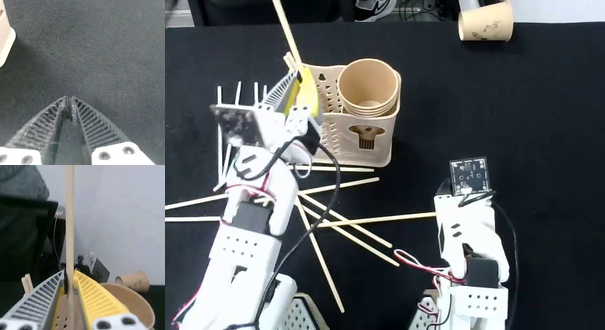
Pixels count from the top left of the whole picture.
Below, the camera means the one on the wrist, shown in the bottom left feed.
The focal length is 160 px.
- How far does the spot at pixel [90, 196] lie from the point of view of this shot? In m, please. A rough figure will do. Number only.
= 1.6
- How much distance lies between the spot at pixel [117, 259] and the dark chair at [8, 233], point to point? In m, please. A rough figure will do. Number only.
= 0.9
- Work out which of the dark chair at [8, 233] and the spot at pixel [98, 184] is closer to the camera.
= dark chair at [8, 233]
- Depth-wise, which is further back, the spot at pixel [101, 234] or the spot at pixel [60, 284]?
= spot at pixel [101, 234]
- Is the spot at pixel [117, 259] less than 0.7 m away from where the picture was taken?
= no
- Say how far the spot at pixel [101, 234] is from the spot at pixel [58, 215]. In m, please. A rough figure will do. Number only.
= 0.5
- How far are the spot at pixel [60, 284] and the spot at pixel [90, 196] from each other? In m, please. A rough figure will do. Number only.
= 1.6
